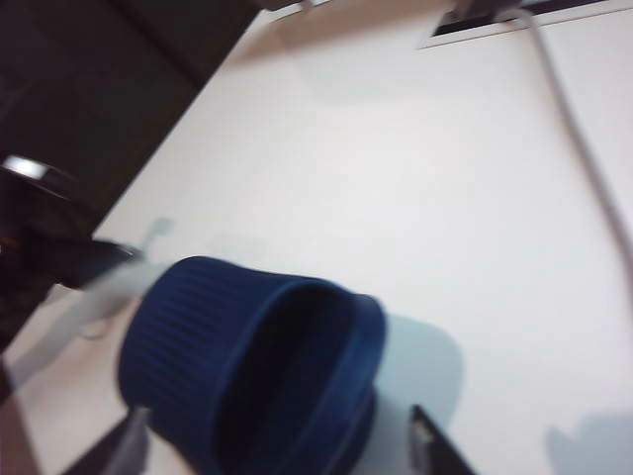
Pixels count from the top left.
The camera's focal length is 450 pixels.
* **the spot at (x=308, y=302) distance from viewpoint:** 23.2 cm
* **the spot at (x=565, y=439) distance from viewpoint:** 21.1 cm
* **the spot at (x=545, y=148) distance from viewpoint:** 30.9 cm
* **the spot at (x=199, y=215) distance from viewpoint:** 57.4 cm
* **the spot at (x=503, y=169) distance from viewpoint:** 32.0 cm
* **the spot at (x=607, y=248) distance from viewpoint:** 24.7 cm
